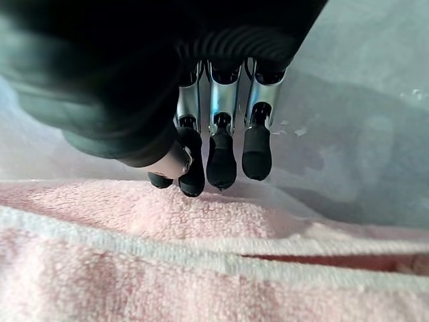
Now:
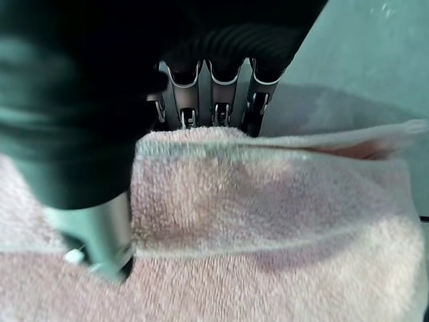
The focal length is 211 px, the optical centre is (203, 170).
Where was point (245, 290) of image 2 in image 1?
out of view
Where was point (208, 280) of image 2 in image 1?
out of view
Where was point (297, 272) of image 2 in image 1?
out of view
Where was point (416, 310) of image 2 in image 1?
out of view
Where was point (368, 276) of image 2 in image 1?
out of view
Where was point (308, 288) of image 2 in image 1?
out of view
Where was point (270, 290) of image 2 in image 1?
out of view
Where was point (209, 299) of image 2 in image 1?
out of view
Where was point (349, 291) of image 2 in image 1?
out of view
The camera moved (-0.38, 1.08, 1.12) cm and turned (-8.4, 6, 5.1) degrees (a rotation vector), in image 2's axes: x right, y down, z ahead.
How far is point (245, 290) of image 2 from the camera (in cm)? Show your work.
Match in image 1: out of view, so can't triangulate
Depth by eye ≈ 12.1 cm
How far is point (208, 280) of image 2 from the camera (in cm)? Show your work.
Match in image 1: out of view, so can't triangulate
Depth by eye ≈ 12.0 cm
